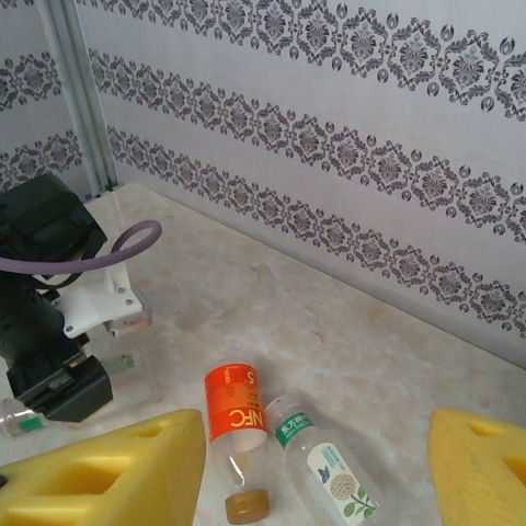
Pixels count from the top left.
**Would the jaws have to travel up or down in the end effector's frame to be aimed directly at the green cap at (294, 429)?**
Down.

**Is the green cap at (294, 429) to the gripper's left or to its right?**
Left.

